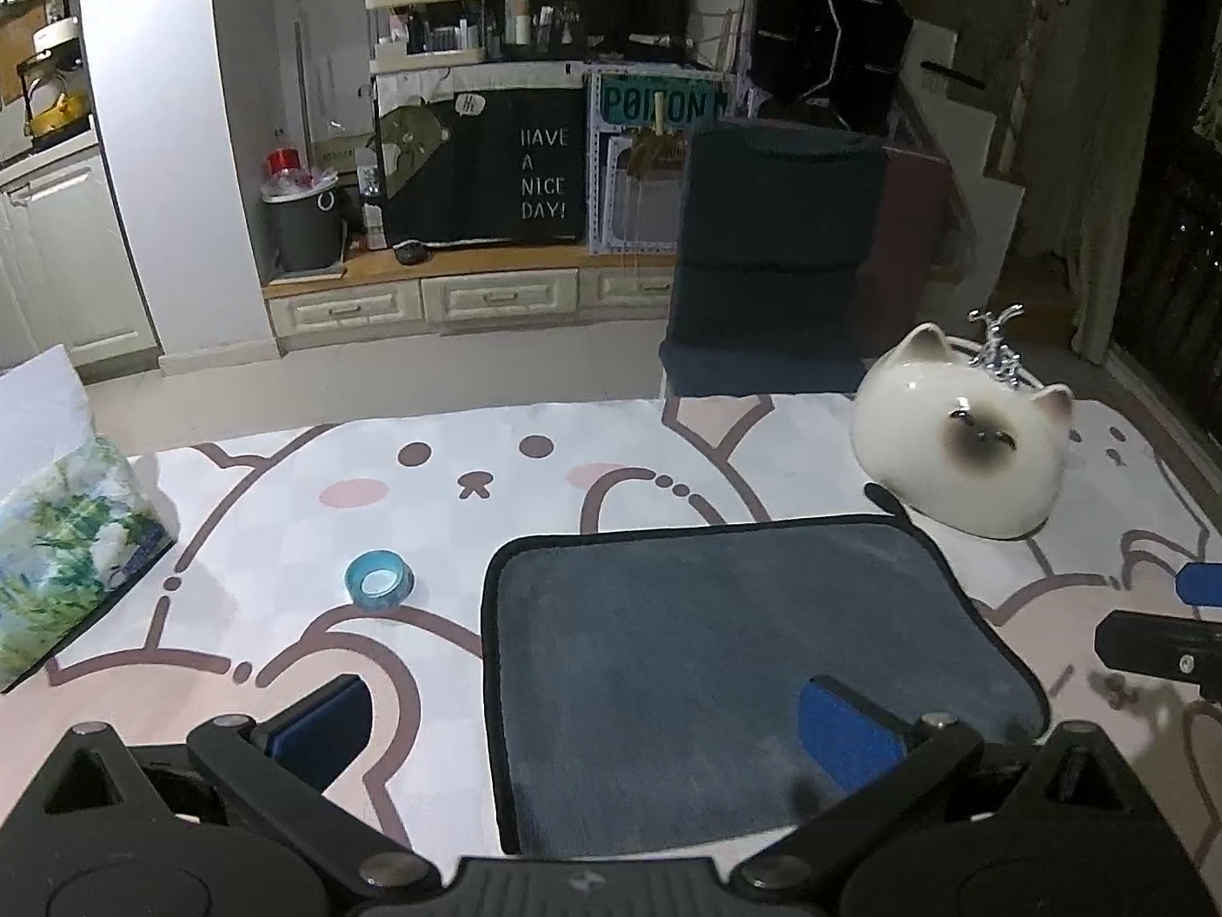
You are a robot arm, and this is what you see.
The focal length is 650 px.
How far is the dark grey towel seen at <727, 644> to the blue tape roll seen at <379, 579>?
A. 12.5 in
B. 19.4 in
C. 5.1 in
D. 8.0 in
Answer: D
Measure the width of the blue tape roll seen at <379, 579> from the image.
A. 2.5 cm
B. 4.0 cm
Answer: B
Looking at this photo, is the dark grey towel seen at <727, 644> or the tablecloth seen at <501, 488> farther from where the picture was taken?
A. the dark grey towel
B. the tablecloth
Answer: B
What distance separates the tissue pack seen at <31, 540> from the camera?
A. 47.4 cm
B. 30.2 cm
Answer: B
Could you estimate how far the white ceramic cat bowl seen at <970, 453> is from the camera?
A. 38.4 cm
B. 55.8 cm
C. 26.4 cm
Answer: A
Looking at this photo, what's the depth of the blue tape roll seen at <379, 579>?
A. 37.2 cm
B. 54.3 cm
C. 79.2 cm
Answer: A
